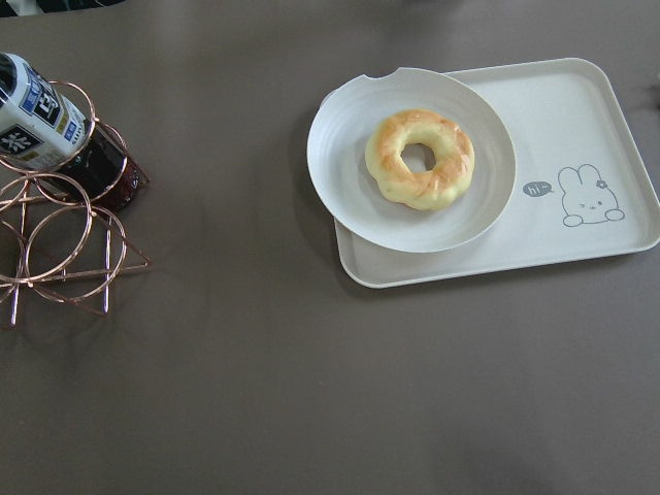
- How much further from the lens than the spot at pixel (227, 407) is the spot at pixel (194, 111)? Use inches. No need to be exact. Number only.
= 4
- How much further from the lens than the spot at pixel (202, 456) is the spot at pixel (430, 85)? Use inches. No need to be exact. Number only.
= 4
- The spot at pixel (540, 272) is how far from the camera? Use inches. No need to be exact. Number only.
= 18
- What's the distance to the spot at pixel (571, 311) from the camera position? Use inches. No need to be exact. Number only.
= 17
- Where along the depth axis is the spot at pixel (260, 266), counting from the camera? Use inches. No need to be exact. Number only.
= 18
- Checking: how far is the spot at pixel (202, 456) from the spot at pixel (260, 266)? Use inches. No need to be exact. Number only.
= 7
